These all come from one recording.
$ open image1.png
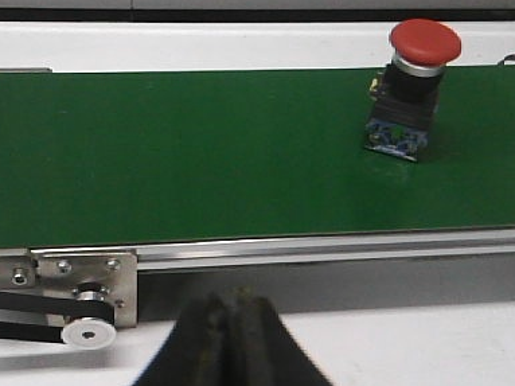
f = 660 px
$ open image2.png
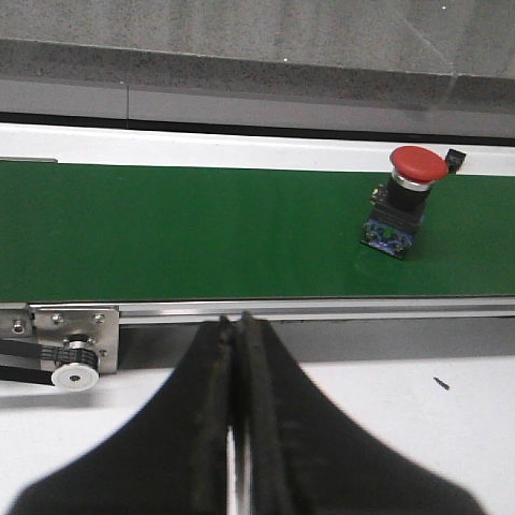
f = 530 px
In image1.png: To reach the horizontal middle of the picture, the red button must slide left.
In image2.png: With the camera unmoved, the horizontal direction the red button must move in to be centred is left.
